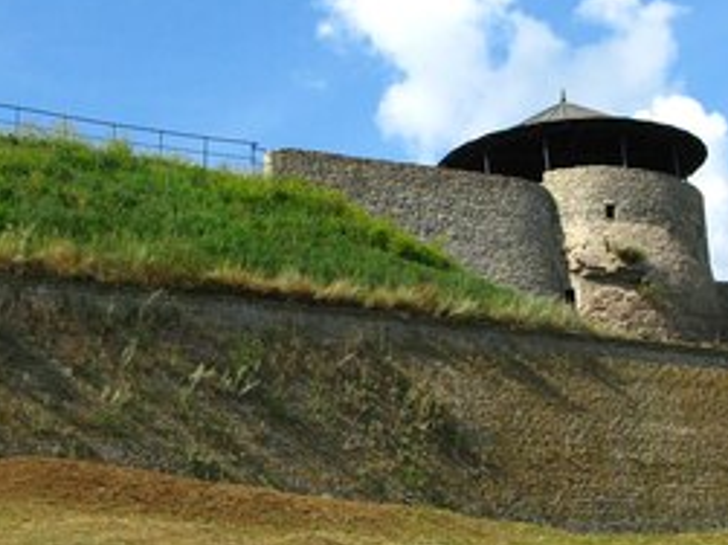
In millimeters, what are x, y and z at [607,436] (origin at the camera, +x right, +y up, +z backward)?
(4187, -2826, -25640)

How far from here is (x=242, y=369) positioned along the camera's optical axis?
22843 mm

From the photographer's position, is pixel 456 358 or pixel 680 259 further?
pixel 680 259

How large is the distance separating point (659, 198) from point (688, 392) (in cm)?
933

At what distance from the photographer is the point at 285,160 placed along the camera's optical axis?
33.9 meters

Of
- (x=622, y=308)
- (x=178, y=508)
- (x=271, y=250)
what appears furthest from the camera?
(x=622, y=308)

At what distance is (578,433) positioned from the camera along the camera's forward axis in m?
25.4

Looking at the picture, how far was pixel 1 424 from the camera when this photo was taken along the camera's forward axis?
67.6ft

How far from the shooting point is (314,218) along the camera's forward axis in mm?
31797

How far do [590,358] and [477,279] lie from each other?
6.32 m

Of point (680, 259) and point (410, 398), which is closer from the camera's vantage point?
point (410, 398)

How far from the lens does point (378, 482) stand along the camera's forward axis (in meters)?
23.0

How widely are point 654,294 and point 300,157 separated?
28.9 ft

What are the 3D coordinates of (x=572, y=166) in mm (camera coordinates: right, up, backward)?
(5264, 2675, -37558)

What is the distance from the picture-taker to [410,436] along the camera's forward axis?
23776 mm

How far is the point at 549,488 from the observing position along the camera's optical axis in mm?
24441

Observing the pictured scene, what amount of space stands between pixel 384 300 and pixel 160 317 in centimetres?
413

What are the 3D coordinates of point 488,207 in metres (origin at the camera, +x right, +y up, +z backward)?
(2.92, 1.53, -34.78)

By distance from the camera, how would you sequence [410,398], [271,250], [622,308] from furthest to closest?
[622,308], [271,250], [410,398]

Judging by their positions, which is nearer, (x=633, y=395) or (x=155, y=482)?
(x=155, y=482)

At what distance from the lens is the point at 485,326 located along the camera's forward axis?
2577cm

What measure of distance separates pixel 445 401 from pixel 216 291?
4.25 m

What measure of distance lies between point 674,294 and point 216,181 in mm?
11081
